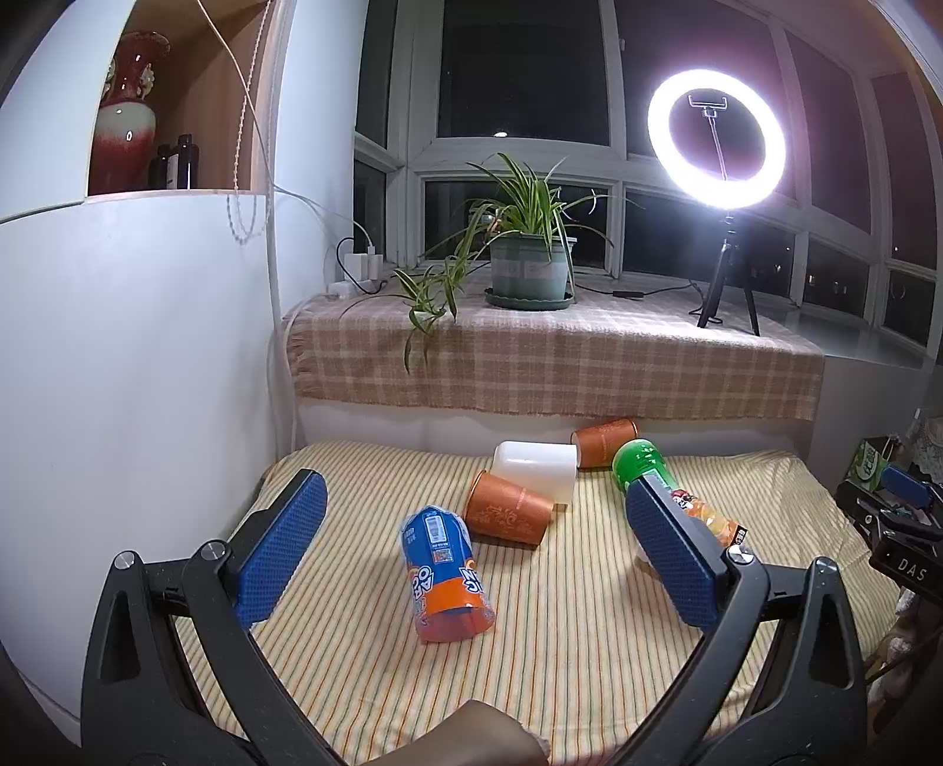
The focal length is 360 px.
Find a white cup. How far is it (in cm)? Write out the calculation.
Pixel: (545, 469)
Opposite edges: (492, 465), (575, 475)
Size in pixels = √((575 − 492)² + (475 − 465)²) = 84 px
Physical size ≈ 9.3 cm
Depth = focal length × physical size ÷ size in pixels = 360 × 9.3 ÷ 84 = 39.9 cm
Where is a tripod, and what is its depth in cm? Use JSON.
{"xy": [725, 261], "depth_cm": 47.1}
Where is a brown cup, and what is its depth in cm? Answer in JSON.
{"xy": [502, 509], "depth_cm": 33.9}
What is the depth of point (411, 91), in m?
0.925
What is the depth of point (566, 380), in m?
0.486
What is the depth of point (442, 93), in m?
0.957
